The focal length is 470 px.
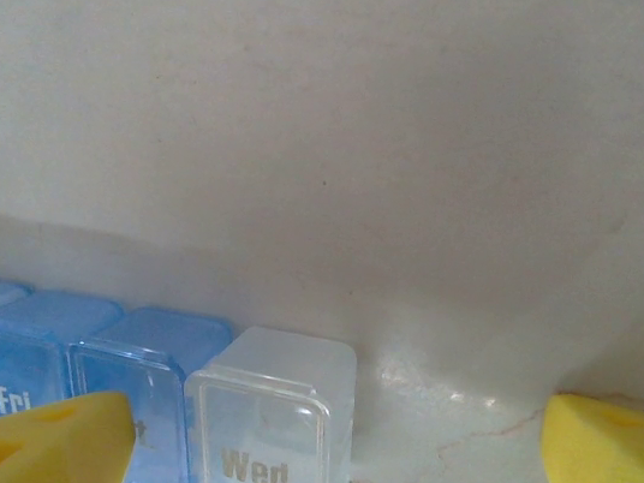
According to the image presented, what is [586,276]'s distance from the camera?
8.1 centimetres

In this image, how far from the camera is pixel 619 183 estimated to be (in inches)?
2.98

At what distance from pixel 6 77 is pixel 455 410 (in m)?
0.122

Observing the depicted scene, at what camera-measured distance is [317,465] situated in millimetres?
88

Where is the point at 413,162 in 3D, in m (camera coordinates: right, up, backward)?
(0.017, 0.014, -0.085)

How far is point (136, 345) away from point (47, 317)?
27 millimetres

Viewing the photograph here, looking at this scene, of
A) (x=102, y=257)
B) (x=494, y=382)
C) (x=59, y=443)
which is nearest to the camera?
(x=59, y=443)

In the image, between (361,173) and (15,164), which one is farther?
(15,164)

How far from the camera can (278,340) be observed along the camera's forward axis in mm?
100

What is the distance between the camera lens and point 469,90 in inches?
3.11

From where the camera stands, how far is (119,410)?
8.9 centimetres

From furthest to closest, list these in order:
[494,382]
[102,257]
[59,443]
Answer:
[102,257], [494,382], [59,443]

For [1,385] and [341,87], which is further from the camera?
[1,385]

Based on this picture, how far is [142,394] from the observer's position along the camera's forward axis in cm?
9.4

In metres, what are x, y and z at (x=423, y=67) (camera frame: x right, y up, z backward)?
(0.017, 0.030, -0.080)

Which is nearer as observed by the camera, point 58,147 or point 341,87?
point 341,87

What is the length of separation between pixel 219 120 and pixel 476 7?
0.051m

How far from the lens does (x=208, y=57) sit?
0.299 feet

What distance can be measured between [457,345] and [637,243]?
36 millimetres

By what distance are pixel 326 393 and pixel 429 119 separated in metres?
0.052

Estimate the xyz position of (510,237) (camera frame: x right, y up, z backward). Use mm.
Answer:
(33, 1, -83)

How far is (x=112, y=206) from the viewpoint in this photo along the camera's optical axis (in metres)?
0.108
